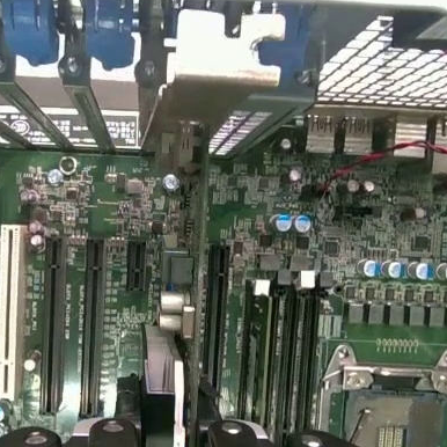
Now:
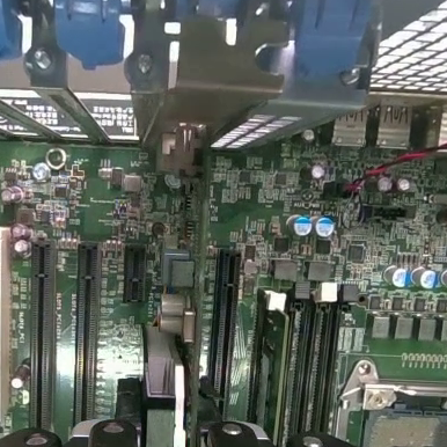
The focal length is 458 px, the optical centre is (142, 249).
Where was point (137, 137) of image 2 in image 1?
[138, 145]
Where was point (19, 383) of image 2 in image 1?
[31, 366]
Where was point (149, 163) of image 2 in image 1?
[149, 170]
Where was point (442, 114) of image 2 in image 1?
[397, 124]
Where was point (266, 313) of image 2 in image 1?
[253, 299]
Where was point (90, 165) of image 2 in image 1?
[98, 170]
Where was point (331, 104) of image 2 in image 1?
[291, 98]
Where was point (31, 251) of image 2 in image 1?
[45, 246]
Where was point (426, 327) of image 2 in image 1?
[396, 313]
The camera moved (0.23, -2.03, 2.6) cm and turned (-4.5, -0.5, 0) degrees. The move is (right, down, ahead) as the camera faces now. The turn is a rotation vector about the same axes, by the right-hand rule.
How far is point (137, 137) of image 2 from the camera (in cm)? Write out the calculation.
Same point in image 1: (138, 145)
Lens distortion: small
Without the rotation = (138, 145) rotated by (4.5, 0.5, 0) degrees = (142, 106)
Shift in y = 106 − 137 = -31 px
Pixels from centre = 106 − 249 = -143 px
Depth = (focal length × move down − pixels from centre × move ahead) ÷ shift = (458 × (-2.03) − (-143) × 2.6) ÷ (-31) = (-929.74 − (-371.8)) ÷ (-31) = -557.94 ÷ (-31) = 18.0 cm
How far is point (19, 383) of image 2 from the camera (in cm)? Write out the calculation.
Same point in image 1: (31, 366)
Lens distortion: small
Without the rotation = (31, 366) rotated by (4.5, 0.5, 0) degrees = (37, 328)
Shift in y = 328 − 383 = -55 px
Pixels from centre = 328 − 249 = 79 px
Depth = (focal length × move down − pixels from centre × move ahead) ÷ shift = (458 × (-2.03) − 79 × 2.6) ÷ (-55) = (-929.74 − 205.4) ÷ (-55) = -1135.14 ÷ (-55) = 20.6 cm
